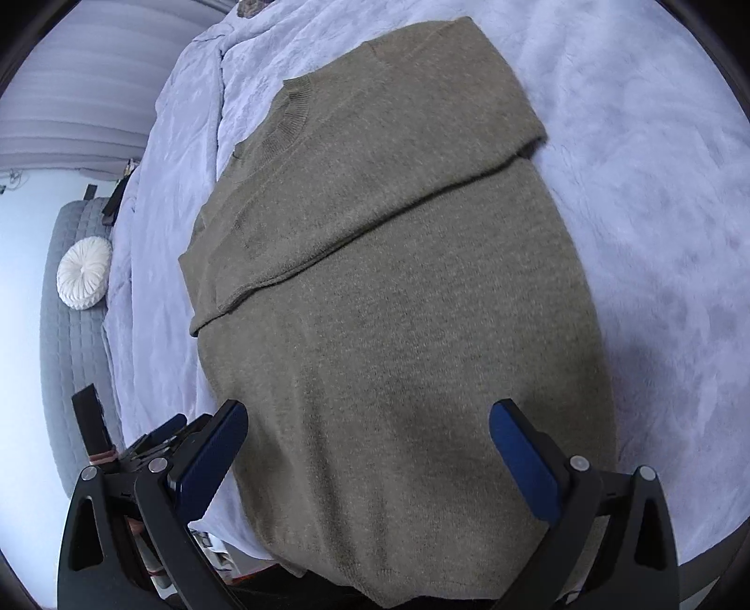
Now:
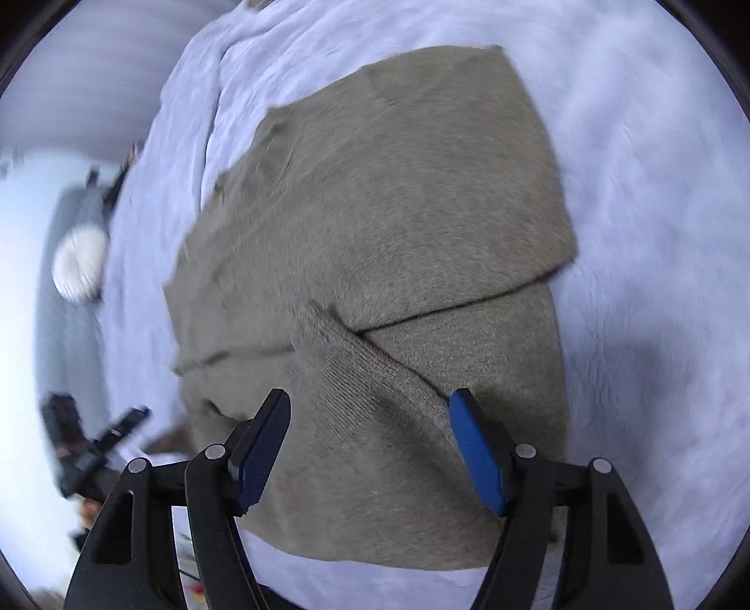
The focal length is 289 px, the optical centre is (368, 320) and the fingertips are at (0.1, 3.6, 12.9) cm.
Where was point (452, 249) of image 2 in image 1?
[452, 145]
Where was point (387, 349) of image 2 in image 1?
[411, 226]
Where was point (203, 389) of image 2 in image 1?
[220, 341]
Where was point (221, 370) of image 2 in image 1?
[242, 312]
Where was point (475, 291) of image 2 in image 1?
[475, 166]
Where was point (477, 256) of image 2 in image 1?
[472, 146]
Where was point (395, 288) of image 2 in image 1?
[411, 178]
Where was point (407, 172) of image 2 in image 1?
[409, 104]
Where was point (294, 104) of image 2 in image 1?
[307, 76]
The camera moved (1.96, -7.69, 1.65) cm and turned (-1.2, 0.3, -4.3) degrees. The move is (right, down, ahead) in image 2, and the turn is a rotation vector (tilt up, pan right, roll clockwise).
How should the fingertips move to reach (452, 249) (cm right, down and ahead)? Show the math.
Match in image 1: (452, 145)
Lens distortion: too large to triangulate
Depth by eye ≈ 13.8 cm
Right of the camera ≈ 4.2 cm
Down from the camera ≈ -3.5 cm
Offset = (right, down, depth) - fingertips = (4.2, -3.5, 13.8) - (0.1, 3.6, 12.9) = (4.1, -7.1, 0.9) cm
Between the fingers? no
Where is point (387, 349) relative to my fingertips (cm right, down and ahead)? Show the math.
Match in image 1: (411, 226)
Lens distortion: small
Corrected for the turn = (411, 226) rotated by (1.2, -0.3, 4.3) degrees = (417, 223)
Parallax in y = 223 - 349 = -126 px
Pixels from centre = 223 - 320 = -97 px
Depth = (focal length × move down - pixels from centre × move ahead) / parallax = (289 × (-7.69) - (-97) × 1.65) / (-126) = (-2222.41 - (-160.05)) / (-126) = -2062.36 / (-126) = 16.4 cm
Right of the camera = (x - centre x) × depth / focal length = (387 - 368) × 16.4 / 289 = 1.1 cm
Down from the camera = (y - centre y) × depth / focal length = (349 - 320) × 16.4 / 289 = 1.6 cm
Offset = (right, down, depth) - fingertips = (1.1, 1.6, 16.4) - (0.1, 3.6, 12.9) = (1.0, -2.0, 3.5) cm
Between the fingers? no
